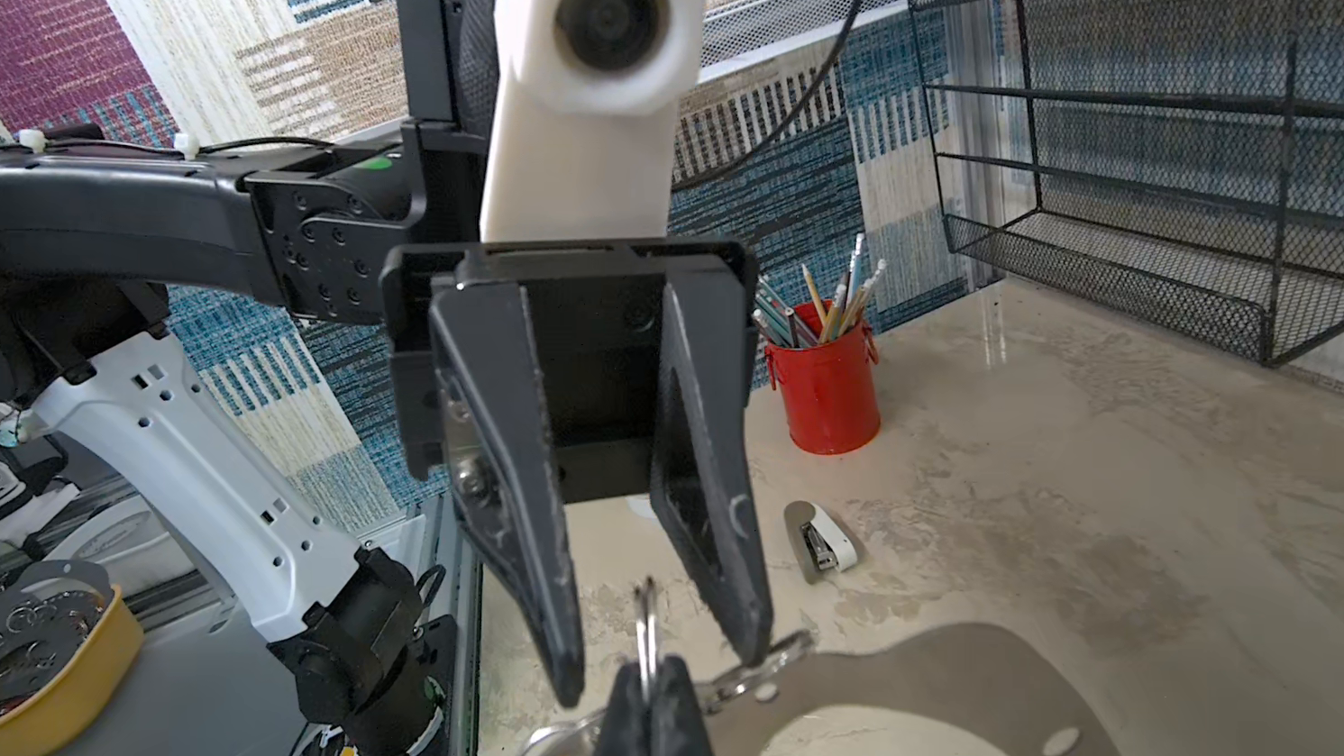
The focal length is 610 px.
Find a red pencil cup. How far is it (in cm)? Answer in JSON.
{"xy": [824, 379], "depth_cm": 56.7}
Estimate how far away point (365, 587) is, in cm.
43.2
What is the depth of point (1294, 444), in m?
0.45
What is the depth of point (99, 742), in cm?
58.7
